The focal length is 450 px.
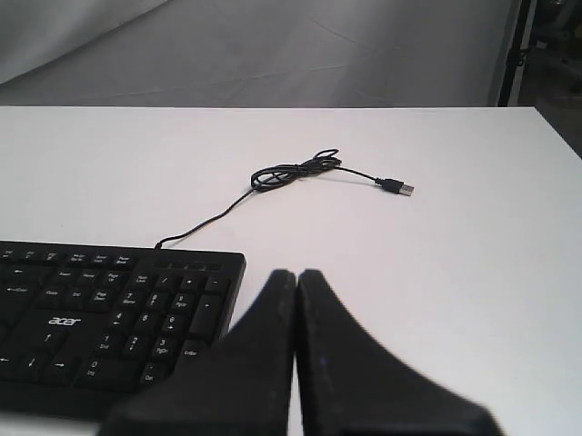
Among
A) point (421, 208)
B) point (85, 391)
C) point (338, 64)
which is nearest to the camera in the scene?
point (85, 391)

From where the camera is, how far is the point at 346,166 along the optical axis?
0.528 m

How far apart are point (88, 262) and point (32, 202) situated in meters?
0.175

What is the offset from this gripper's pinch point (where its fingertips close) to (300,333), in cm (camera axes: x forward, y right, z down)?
(-2.3, 0.1, -0.5)

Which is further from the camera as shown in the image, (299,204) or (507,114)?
(507,114)

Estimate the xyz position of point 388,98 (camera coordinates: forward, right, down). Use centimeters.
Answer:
(111.3, 24.4, -25.1)

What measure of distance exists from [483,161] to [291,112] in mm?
277

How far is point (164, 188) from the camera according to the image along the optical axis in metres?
0.498

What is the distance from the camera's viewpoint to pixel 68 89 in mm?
1128

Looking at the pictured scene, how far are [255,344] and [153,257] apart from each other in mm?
311

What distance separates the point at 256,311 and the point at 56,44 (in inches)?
46.40

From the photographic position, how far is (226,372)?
6.7 cm

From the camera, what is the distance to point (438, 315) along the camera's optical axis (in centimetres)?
33.9

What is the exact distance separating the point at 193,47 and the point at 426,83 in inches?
22.24

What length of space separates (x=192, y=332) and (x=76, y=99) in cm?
102.6

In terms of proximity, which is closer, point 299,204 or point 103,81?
point 299,204

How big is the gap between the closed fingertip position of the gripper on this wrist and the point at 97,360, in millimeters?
220

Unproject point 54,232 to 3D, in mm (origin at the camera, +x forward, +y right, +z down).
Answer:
(439, -229, 32)

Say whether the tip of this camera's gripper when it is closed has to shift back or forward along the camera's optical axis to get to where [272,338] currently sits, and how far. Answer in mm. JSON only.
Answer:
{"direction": "back", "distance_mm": 40}

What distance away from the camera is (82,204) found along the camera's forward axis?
0.478 meters

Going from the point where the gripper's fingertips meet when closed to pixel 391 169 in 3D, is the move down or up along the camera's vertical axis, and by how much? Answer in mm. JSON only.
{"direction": "up", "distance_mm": 69}

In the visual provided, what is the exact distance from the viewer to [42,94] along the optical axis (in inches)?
44.87

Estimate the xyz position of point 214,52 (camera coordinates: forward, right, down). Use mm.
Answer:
(1069, -180, -351)

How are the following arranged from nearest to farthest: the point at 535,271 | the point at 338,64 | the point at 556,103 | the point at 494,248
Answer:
the point at 535,271
the point at 494,248
the point at 338,64
the point at 556,103

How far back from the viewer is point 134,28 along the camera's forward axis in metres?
1.039

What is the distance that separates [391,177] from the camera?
0.504 meters

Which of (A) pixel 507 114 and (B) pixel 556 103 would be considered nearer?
(A) pixel 507 114
